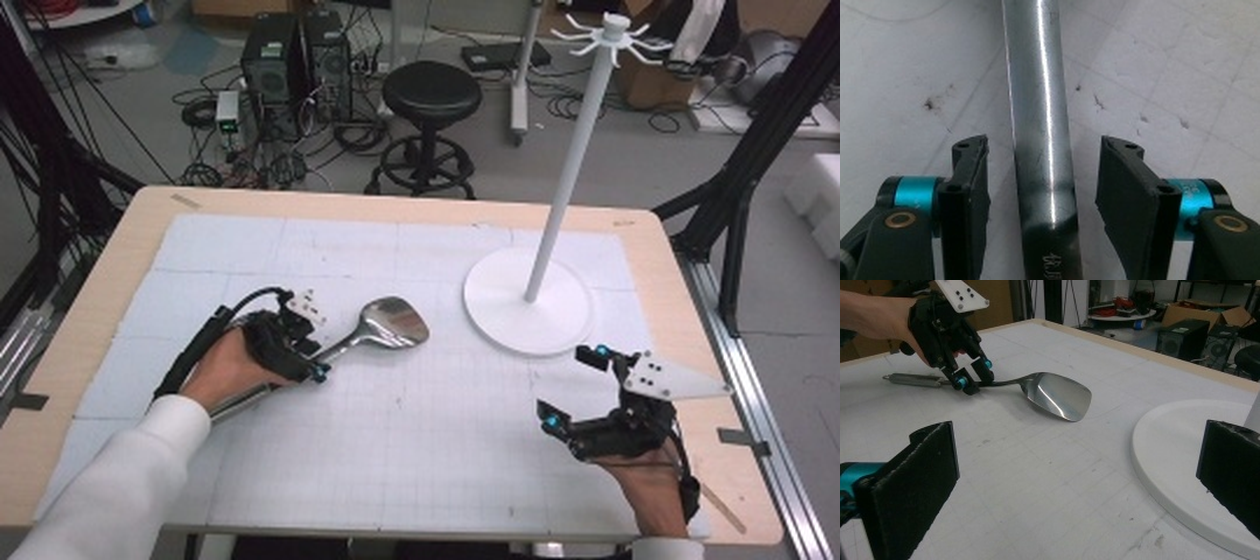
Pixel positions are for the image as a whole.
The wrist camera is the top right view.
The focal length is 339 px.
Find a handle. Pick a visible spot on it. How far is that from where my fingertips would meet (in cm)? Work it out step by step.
Where the fingertips would meet: pixel (1040, 170), depth ≈ 11.4 cm
Handle: pixel (1034, 78), depth ≈ 9.9 cm
Ahead = object depth - fingertip depth = 9.9 - 11.4 = -1.5 cm
Right of the fingertips ≈ -0.3 cm
Down from the fingertips ≈ -2.8 cm
Distance = √(ahead² + right² + down²) = √((-1.5)² + (-0.3)² + (-2.8)²) = 3.2 cm
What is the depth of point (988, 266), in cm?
10.8
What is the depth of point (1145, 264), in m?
0.072
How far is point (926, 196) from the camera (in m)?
0.076
